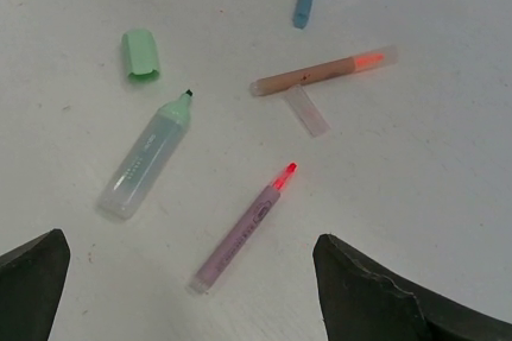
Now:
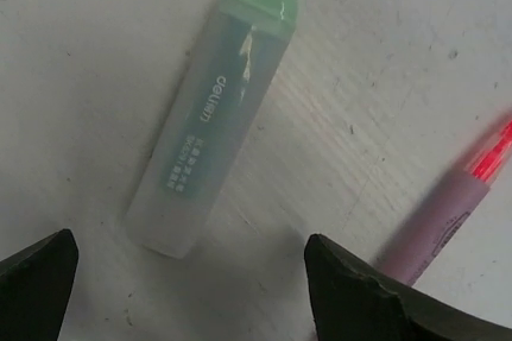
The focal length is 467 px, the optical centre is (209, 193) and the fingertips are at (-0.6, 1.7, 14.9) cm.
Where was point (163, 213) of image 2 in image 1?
[119, 192]
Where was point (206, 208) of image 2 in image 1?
[141, 195]
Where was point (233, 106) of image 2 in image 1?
[158, 149]
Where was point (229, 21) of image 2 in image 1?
[160, 117]
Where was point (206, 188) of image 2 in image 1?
[142, 182]
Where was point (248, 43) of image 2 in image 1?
[168, 126]
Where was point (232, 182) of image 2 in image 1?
[156, 190]
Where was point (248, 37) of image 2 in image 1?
[168, 123]
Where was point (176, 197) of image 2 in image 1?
[127, 182]
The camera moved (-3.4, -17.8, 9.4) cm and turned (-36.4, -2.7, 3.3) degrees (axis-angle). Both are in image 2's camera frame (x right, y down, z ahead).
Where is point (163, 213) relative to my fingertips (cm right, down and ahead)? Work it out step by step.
In image 1: (119, 192)
Lens distortion: small
Without the rotation = (119, 192) rotated by (36.4, 2.7, -3.3) degrees = (114, -144)
Parallax in y = -144 - 213 = -357 px
Pixels from centre = -144 - 193 = -337 px
Depth = (focal length * move down - pixels from centre * move ahead) / parallax = (467 * (-17.8) - (-337) * 9.4) / (-357) = (-8312.6 - (-3167.8)) / (-357) = -5144.8 / (-357) = 14.4 cm
Right of the camera = (x - centre x) * depth / focal length = (163 - 209) * 14.4 / 467 = -1.4 cm
Down from the camera = (y - centre y) * depth / focal length = (213 - 193) * 14.4 / 467 = 0.6 cm
Offset = (right, down, depth) - fingertips = (-1.4, 0.6, 14.4) - (-0.6, 1.7, 14.9) = (-0.8, -1.1, -0.5) cm
Between the fingers? maybe
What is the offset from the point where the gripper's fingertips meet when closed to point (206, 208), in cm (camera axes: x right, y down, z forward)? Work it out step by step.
In image 1: (141, 195)
Lens distortion: small
Without the rotation = (141, 195) rotated by (36.4, 2.7, -3.3) degrees = (141, -142)
Parallax in y = -142 - 208 = -350 px
Pixels from centre = -142 - 193 = -335 px
Depth = (focal length * move down - pixels from centre * move ahead) / parallax = (467 * (-17.8) - (-335) * 9.4) / (-350) = (-8312.6 - (-3149)) / (-350) = -5163.6 / (-350) = 14.8 cm
Right of the camera = (x - centre x) * depth / focal length = (206 - 209) * 14.8 / 467 = -0.1 cm
Down from the camera = (y - centre y) * depth / focal length = (208 - 193) * 14.8 / 467 = 0.5 cm
Offset = (right, down, depth) - fingertips = (-0.1, 0.5, 14.8) - (-0.6, 1.7, 14.9) = (0.5, -1.2, -0.1) cm
Between the fingers? maybe
